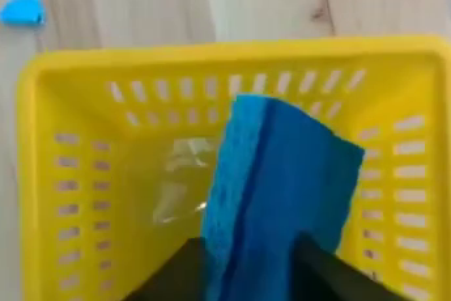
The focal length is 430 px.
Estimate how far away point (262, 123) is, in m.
0.10
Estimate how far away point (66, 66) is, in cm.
11.3
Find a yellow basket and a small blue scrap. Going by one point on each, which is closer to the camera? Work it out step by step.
Yellow basket: pixel (66, 219), depth ~ 12.9 cm
Small blue scrap: pixel (21, 12), depth ~ 16.8 cm
Comparison: 12.9 < 16.8
Answer: yellow basket
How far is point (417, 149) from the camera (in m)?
0.13
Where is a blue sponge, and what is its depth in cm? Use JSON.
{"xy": [258, 232], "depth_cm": 9.7}
